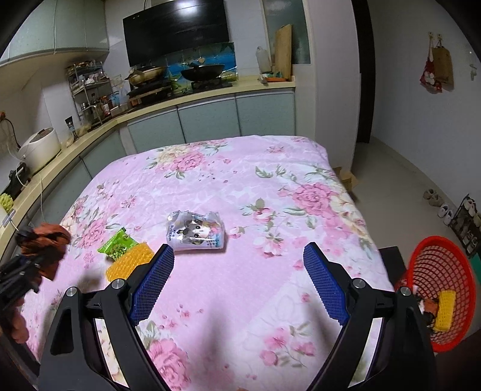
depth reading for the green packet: 223 mm
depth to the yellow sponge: 197 mm
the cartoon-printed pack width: 48 mm
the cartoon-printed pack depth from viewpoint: 230 mm
